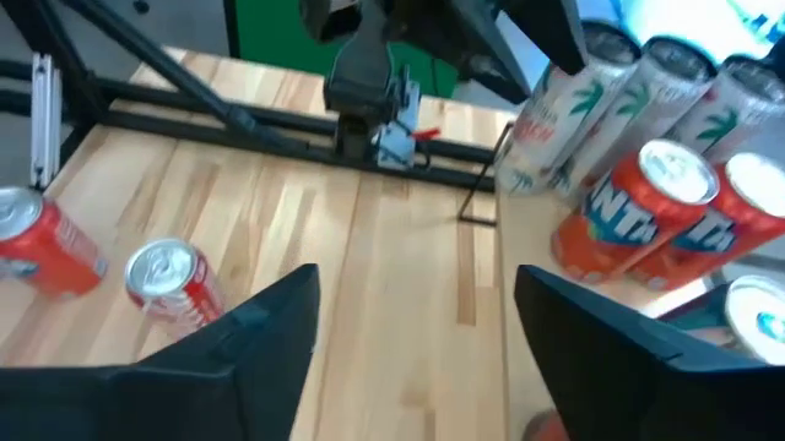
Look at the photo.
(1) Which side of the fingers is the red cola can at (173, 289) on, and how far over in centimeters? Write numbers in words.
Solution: Nineteen centimetres left.
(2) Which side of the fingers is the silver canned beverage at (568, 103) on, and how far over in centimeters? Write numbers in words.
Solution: Twelve centimetres right.
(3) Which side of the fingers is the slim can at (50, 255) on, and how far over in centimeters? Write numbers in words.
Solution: Thirty-two centimetres left.
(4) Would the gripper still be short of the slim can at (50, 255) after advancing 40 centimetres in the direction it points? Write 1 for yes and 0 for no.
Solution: 0
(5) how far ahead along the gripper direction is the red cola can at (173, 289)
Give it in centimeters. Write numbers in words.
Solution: Eighteen centimetres.
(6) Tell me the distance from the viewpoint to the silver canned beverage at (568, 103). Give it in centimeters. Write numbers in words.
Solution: Thirty centimetres.
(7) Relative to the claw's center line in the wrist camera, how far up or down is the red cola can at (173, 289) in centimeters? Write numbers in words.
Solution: Eleven centimetres down.
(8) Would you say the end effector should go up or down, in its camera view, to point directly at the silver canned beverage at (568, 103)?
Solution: Up.
